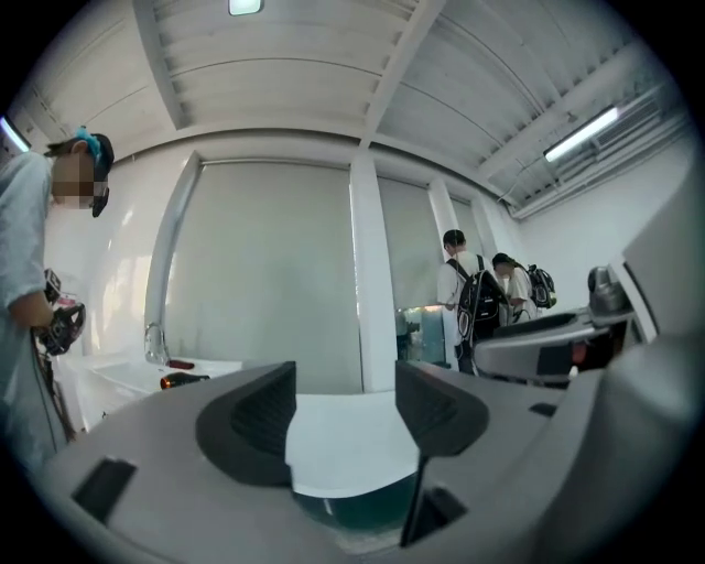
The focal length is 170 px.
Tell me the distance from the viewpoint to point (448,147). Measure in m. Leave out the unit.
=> 1.489
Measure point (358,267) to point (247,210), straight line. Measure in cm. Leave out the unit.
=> 101.1
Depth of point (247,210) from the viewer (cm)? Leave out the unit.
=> 115.1
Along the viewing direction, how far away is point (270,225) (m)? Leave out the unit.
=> 1.188
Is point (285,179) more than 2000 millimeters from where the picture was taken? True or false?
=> false
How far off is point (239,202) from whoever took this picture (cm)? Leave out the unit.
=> 114.3
